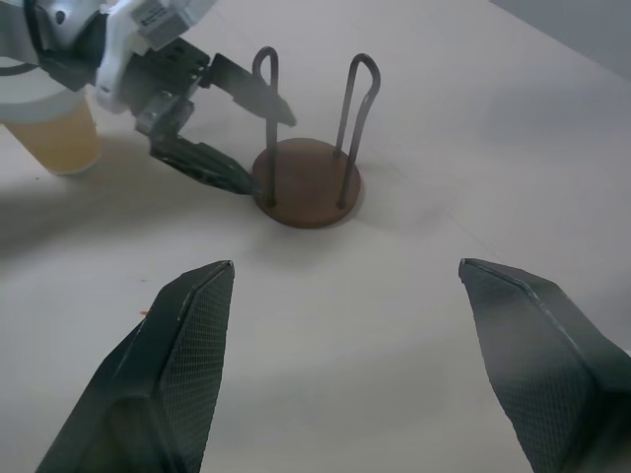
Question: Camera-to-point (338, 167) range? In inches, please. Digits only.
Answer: 15

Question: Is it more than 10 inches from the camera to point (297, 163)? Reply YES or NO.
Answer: YES

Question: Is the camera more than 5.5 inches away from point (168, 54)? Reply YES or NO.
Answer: YES

